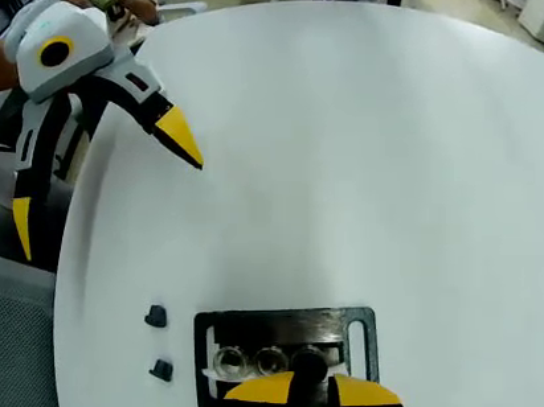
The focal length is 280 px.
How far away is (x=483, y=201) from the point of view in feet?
0.704

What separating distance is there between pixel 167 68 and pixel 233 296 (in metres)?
0.332

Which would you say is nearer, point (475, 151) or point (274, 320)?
point (274, 320)

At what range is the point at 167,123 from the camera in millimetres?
182

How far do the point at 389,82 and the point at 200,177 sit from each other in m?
0.240

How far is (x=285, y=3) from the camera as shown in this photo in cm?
41.5

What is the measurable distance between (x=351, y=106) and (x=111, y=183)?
270 millimetres

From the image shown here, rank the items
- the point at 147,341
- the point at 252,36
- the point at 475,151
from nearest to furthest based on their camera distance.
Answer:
the point at 147,341, the point at 475,151, the point at 252,36

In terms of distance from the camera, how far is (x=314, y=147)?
258 millimetres

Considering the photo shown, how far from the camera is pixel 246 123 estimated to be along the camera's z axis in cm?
28.1

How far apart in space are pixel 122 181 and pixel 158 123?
0.126 metres

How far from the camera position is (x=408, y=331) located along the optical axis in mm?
177

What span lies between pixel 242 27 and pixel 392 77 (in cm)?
24.5

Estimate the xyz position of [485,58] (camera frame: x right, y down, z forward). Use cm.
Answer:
(33.8, -26.1, 32.0)

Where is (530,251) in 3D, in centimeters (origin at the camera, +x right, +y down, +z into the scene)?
(25.2, 3.8, 18.5)

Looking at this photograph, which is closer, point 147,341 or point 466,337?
point 466,337

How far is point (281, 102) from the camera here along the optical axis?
290 millimetres

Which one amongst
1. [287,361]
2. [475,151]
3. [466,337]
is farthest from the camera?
[475,151]

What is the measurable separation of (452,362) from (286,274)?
0.504 feet

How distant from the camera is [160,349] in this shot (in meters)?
0.193

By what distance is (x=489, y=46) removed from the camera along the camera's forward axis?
34.0 centimetres

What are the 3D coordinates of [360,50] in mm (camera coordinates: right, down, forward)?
(111, -211, 325)

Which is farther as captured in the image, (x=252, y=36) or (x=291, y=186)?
(x=252, y=36)
